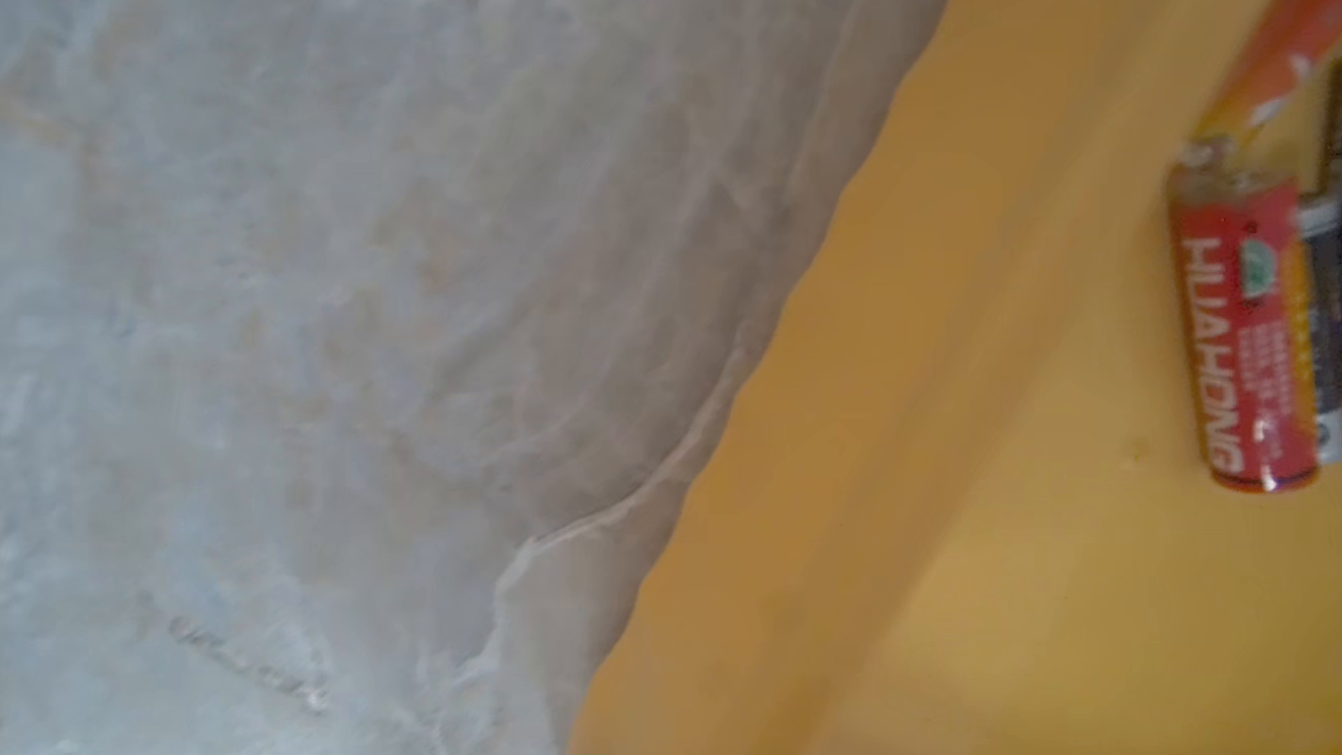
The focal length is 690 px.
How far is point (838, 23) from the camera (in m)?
0.103
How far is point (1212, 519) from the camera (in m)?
0.131
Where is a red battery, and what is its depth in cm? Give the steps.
Pixel: (1232, 212)
Edges: (1226, 140), (1269, 491)
Size in the image = √((1269 - 1226)² + (491 - 140)²) = 354 px
Real size ≈ 5.7 cm
Distance = focal length · real size / size in the image = 690 · 5.7 / 354 = 11.1 cm
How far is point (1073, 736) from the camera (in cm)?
13.8
